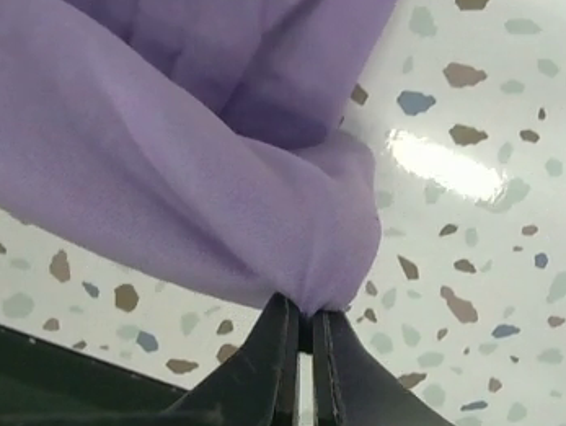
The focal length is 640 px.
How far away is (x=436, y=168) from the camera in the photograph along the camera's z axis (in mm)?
331

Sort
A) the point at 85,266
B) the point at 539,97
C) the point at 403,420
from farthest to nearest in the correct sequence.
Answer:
the point at 85,266
the point at 539,97
the point at 403,420

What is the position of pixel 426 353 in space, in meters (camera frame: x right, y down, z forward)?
(0.086, 0.084, 0.381)

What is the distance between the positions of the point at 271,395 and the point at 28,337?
35.0cm

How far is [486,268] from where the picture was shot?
0.354 metres

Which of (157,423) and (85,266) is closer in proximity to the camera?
(157,423)

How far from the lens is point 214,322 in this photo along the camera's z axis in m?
0.381

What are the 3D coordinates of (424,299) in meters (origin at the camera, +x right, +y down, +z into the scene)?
(0.082, 0.050, 0.365)

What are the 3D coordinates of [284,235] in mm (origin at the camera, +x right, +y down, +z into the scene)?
(0, 5, 148)

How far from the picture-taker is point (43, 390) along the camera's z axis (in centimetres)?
40.7

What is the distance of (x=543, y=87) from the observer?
31.0 cm

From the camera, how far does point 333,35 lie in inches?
11.58

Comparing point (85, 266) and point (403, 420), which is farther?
point (85, 266)

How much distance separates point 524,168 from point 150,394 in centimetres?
26.0

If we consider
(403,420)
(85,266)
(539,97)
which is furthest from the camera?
(85,266)

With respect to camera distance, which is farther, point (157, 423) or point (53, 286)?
point (53, 286)

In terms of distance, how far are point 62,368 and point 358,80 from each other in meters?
0.250

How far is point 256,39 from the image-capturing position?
298 mm

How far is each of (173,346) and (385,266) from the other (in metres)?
0.138

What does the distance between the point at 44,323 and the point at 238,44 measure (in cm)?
20.9

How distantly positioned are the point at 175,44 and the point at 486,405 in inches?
11.15

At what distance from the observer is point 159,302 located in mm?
378

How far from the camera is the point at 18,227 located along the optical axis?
362 millimetres
